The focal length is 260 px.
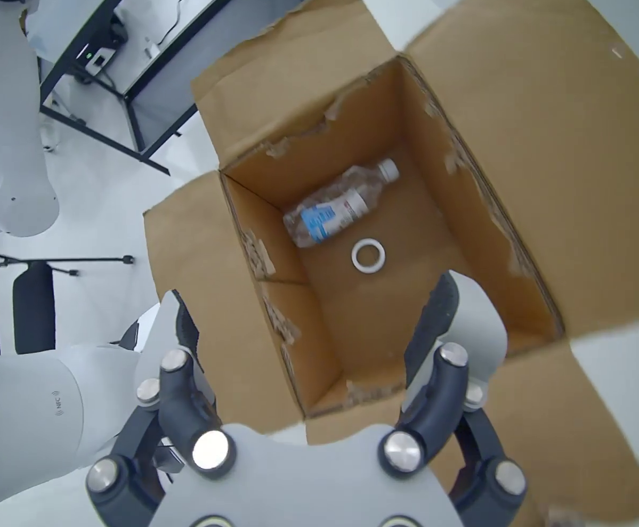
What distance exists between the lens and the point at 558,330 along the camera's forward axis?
17.1cm

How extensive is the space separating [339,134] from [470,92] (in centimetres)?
15.4

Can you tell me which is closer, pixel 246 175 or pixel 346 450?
pixel 346 450

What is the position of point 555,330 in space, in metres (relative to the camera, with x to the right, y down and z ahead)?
(0.167, 0.048, 0.173)

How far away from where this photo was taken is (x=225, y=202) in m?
0.299

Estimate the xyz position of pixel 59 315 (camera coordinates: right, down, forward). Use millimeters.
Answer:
(-1664, 338, 1529)

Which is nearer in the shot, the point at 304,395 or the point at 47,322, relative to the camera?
the point at 304,395

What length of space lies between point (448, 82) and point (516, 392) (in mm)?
245

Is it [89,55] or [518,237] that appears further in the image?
[89,55]

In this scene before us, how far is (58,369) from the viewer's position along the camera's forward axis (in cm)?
39.1

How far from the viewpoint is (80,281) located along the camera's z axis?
1513 millimetres

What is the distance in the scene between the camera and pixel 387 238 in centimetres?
38.9

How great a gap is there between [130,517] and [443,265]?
0.376 m

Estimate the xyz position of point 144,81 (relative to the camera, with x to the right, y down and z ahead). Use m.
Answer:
(-0.754, -0.777, 1.028)

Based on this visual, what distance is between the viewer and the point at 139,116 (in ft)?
3.283

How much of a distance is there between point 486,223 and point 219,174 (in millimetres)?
294

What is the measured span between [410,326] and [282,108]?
327 millimetres

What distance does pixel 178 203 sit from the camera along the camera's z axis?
0.317m

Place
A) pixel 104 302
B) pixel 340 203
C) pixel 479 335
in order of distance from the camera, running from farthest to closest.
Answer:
pixel 104 302 > pixel 340 203 > pixel 479 335

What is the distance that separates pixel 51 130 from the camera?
1873mm

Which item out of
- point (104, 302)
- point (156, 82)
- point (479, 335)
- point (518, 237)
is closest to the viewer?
point (479, 335)

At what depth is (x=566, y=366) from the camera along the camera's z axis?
158 mm

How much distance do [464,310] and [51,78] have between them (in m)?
1.050
